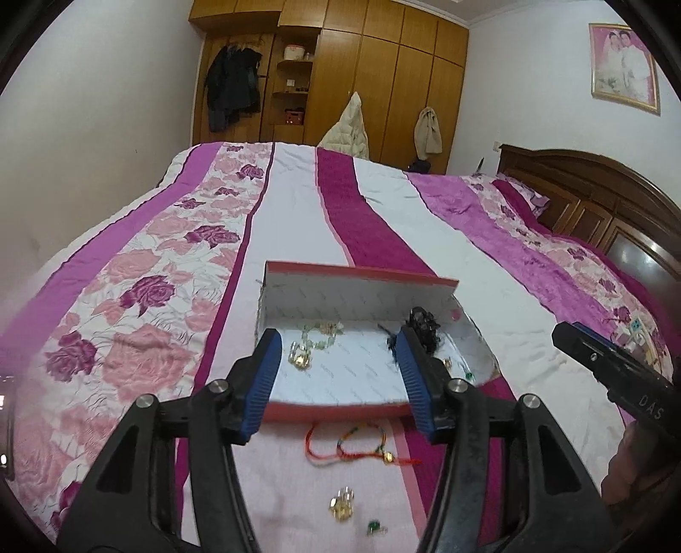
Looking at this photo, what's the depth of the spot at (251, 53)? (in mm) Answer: I'd say 2066 mm.
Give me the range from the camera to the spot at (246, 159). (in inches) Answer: I'd estimate 40 in.
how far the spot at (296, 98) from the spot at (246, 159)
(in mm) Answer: ~2035 mm
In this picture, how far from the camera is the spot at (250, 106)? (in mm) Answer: Somewhere near 2440 mm.
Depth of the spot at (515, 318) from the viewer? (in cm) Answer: 43 cm.
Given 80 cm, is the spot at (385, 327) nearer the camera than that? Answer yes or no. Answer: yes
